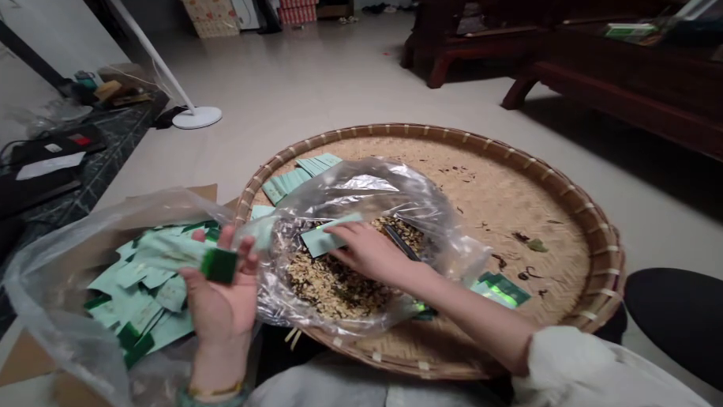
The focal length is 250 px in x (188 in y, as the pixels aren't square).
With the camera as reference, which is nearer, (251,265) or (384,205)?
(251,265)

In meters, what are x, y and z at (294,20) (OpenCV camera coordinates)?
(-1.030, -3.832, 3.299)

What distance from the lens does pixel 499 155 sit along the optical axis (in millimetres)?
653

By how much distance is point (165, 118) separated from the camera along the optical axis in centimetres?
144.3

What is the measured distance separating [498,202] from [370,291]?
382 millimetres

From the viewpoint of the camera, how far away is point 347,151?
0.713 m

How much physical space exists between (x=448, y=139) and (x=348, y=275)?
544 mm

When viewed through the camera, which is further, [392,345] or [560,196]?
[560,196]

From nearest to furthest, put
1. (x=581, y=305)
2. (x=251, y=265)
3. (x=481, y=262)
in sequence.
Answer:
1. (x=251, y=265)
2. (x=481, y=262)
3. (x=581, y=305)

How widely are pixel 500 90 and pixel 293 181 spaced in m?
1.928

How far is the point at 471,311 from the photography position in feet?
1.022

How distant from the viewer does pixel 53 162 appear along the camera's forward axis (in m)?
0.980

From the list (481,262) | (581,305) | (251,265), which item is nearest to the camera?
(251,265)

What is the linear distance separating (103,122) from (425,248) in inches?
85.68

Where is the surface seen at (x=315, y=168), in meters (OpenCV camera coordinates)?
(-0.123, -0.121, 0.627)

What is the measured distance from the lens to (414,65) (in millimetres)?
2002

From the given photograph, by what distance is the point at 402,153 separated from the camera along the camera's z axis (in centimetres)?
71.6

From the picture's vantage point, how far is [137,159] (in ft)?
4.117

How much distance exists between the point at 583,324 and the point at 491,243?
0.174 meters

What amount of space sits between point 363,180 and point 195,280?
0.885ft

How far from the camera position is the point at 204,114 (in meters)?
1.490

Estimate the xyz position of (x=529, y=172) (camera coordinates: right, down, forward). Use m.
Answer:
(0.367, -0.098, 0.619)
